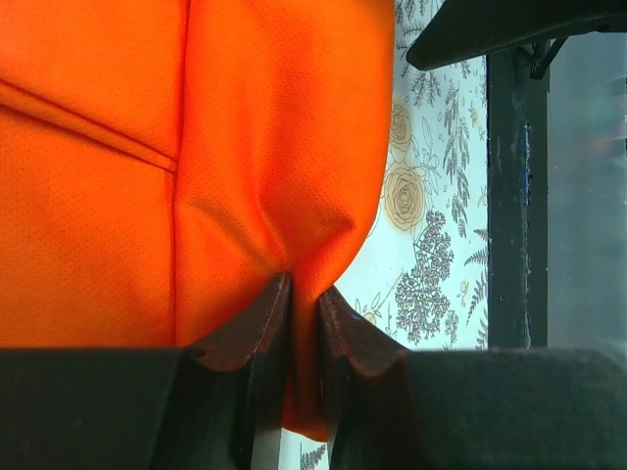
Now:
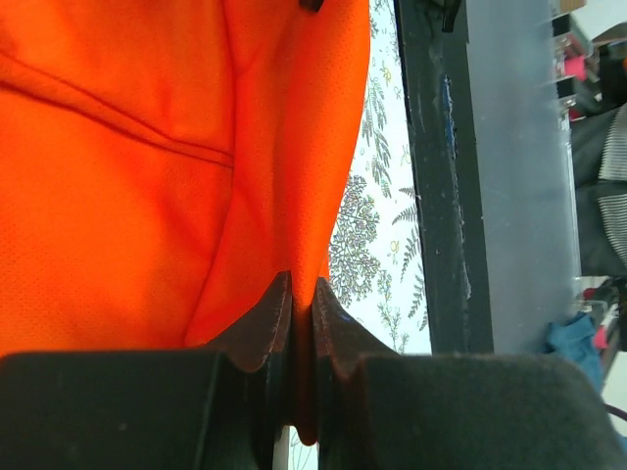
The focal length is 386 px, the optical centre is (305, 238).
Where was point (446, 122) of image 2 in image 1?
[521, 168]
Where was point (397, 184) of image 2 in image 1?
[472, 225]
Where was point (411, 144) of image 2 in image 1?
[489, 186]
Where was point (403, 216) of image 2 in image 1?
[474, 258]
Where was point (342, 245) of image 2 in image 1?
[418, 280]
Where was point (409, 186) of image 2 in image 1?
[483, 228]
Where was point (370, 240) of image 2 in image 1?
[443, 278]
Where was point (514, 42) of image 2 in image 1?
[590, 94]
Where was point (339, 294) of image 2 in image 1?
[409, 328]
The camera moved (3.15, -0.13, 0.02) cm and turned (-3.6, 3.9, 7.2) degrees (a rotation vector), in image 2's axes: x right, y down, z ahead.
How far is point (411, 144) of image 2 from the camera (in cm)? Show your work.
Same point in image 1: (489, 186)
Lens distortion: small
Corrected for the turn = (489, 186) rotated by (3.6, -3.9, -7.2) degrees = (451, 142)
Disparity in x = 451 − 411 = 40 px
Pixels from centre = 451 − 305 = 146 px
Depth = (focal length × move right − pixels from centre × move ahead) / disparity = (386 × 3.15 − 146 × 0.02) / 40 = (1215.9 − 2.92) / 40 = 1212.98 / 40 = 30.3 cm
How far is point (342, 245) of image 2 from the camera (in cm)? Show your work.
Same point in image 1: (418, 280)
Lens distortion: small
Corrected for the turn = (418, 280) rotated by (3.6, -3.9, -7.2) degrees = (392, 243)
Disparity in x = 392 − 342 = 50 px
Pixels from centre = 392 − 305 = 87 px
Depth = (focal length × move right − pixels from centre × move ahead) / disparity = (386 × 3.15 − 87 × 0.02) / 50 = (1215.9 − 1.74) / 50 = 1214.16 / 50 = 24.3 cm
